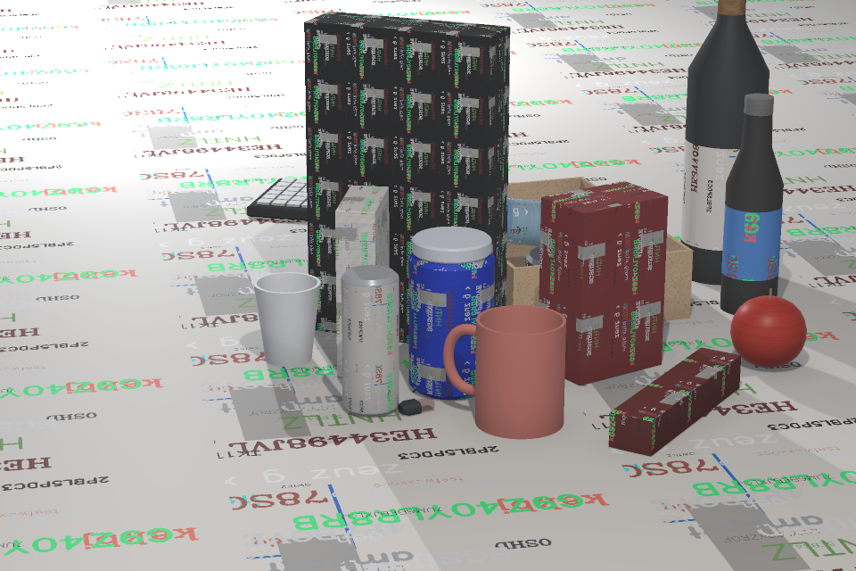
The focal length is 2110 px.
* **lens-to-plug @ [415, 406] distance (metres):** 1.96
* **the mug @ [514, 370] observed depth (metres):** 1.89
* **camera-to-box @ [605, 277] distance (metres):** 2.02
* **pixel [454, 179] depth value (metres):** 2.08
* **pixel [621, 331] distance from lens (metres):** 2.05
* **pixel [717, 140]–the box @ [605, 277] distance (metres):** 0.33
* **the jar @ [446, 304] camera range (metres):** 1.97
